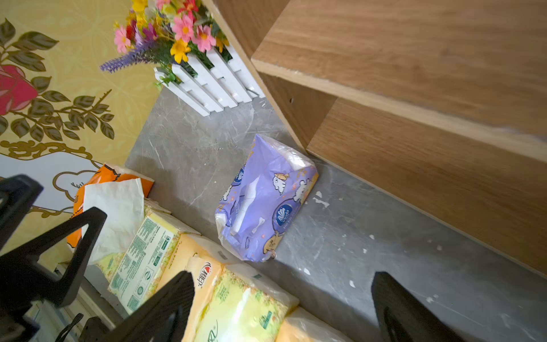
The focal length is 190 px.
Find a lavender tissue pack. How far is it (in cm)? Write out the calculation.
Location: (263, 200)
Opposite edges: (233, 253), (291, 148)
Size in pixels = sqrt((291 - 233)^2 + (253 - 148)^2) = 120 px
Actual size ≈ 15.1 cm
Depth = focal length * actual size / size in pixels = 190 * 15.1 / 120 = 23.9 cm
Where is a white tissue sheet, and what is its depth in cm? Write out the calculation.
Location: (118, 197)
Opposite edges: (111, 182), (118, 252)
Size in pixels = sqrt((118 - 111)^2 + (252 - 182)^2) = 70 px
Actual size ≈ 11.3 cm
Depth = focal length * actual size / size in pixels = 190 * 11.3 / 70 = 30.7 cm
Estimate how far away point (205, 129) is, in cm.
41.7
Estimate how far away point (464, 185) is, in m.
0.196
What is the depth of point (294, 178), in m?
0.254
